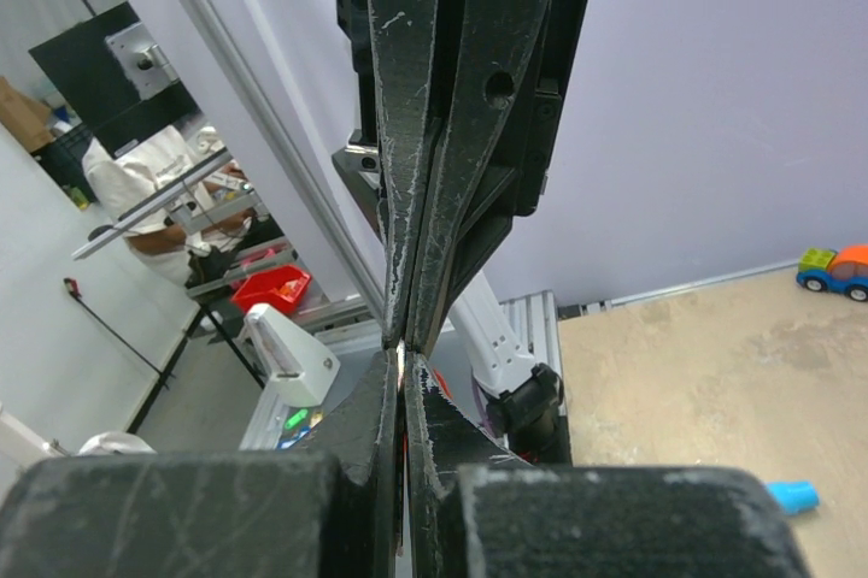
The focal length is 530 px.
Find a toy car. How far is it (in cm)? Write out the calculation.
Pixel: (854, 271)
Edge pixels: (846, 248), (846, 295)
Span in pixels = 295 − 248 = 47 px
True span ≈ 6.2 cm
Depth = focal length × true span / span in pixels = 530 × 6.2 / 47 = 69.9 cm
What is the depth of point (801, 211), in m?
0.763
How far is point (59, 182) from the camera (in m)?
2.681
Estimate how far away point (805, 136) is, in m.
0.698
